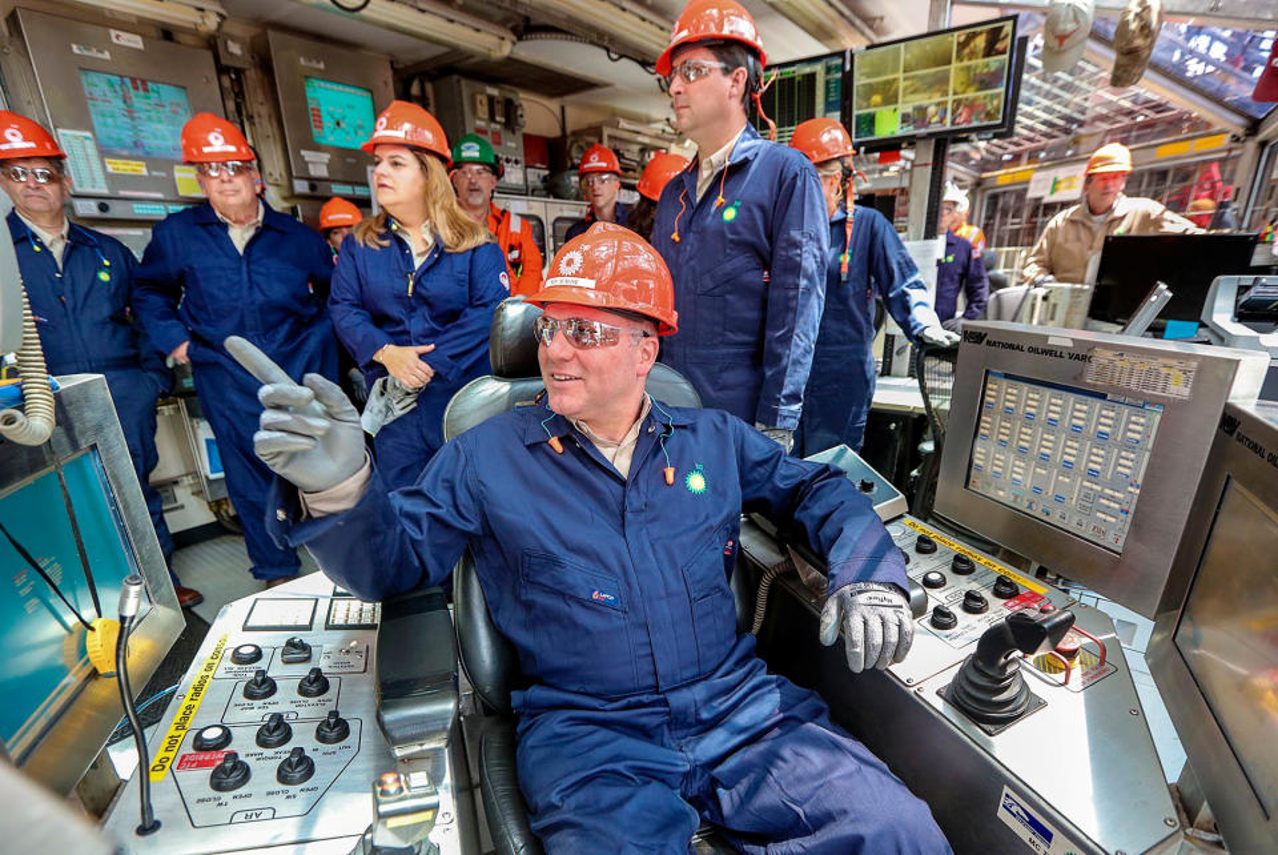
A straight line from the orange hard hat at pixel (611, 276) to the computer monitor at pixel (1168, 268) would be 1.63 m long.
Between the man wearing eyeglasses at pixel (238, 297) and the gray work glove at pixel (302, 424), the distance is 1.54 m.
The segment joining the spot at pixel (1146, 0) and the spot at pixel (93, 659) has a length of 3.15 m.
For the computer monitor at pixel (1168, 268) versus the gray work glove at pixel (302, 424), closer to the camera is the gray work glove.
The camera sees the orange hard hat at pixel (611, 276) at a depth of 1.23 m.
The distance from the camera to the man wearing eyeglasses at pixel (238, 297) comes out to 2.21 m.
